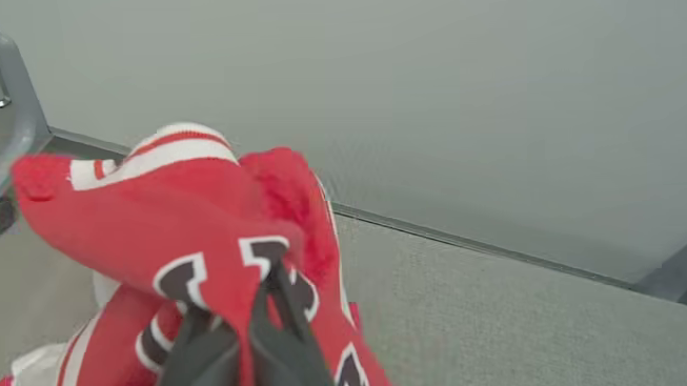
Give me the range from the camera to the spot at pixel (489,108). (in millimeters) I'd estimate 607 millimeters.
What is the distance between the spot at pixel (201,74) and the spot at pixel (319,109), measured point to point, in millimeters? Best guess: 160 millimeters.
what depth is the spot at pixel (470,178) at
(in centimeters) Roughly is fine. Around 68 centimeters.
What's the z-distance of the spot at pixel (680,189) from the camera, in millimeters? Approximately 628 millimeters.
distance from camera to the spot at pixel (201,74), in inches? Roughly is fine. It's 26 inches away.
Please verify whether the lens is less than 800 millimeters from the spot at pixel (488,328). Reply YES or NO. YES
